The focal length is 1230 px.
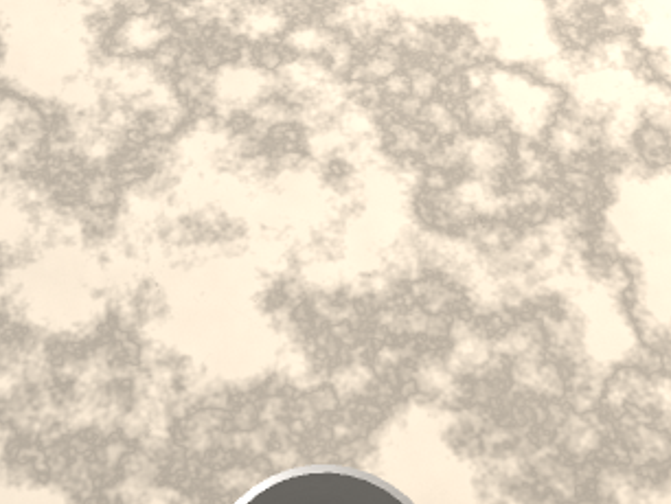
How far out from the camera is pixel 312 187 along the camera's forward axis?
0.601m

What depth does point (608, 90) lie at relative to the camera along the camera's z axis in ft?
2.077

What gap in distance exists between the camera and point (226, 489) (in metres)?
0.532

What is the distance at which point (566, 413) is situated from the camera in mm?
553

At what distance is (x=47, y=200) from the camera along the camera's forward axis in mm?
593
